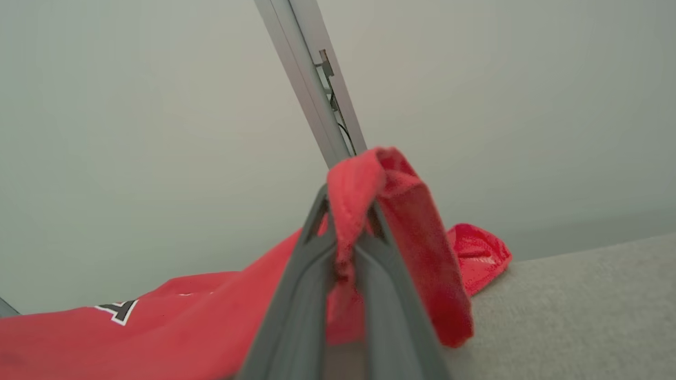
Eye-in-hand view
In this image, the depth of point (544, 225) is roughly 19.3 inches.
The Euclidean distance from point (544, 225) to point (141, 181) measures 24.6 inches.
Relative to the camera, point (658, 276) sits at a depth of 8.6 inches.
Along the camera's viewing axis, point (141, 181) is 21.3 inches out.
By my estimate, point (615, 229) is 18.8 inches from the camera.
